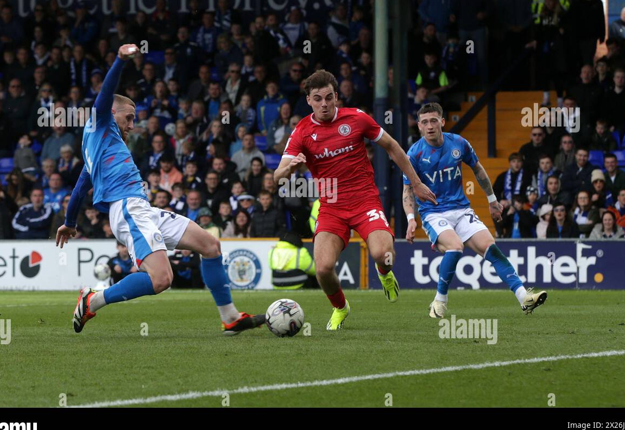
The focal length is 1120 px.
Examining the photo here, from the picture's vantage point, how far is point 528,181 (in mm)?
17967

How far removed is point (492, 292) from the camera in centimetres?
1559

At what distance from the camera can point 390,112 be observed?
717 inches

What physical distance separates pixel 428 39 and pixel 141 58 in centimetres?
608

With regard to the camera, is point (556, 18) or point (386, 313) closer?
point (386, 313)

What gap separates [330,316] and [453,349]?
339cm

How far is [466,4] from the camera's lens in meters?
20.8

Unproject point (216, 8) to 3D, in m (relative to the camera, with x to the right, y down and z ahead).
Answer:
(-2.19, -4.74, 25.69)

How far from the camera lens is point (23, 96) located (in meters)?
22.5

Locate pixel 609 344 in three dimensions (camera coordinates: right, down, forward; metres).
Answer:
(2.15, 0.94, 8.12)

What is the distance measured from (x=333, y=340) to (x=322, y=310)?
3.57 meters

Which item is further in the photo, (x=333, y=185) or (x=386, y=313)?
(x=386, y=313)

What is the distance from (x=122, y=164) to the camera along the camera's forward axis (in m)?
8.78

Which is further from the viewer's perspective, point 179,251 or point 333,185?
point 179,251

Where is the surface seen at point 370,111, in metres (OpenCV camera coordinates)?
(1.06, -1.88, 20.38)

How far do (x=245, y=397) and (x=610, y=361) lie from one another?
8.53 feet

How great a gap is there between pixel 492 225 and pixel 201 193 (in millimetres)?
5118

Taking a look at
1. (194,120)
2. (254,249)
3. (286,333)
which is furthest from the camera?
(194,120)

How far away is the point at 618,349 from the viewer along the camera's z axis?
7.80 metres

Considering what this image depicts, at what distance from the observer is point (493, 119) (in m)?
20.4

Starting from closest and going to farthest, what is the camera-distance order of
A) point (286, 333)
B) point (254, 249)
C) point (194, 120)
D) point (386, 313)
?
point (286, 333) < point (386, 313) < point (254, 249) < point (194, 120)

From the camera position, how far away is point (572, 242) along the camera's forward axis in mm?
16516

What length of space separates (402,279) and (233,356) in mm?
9858
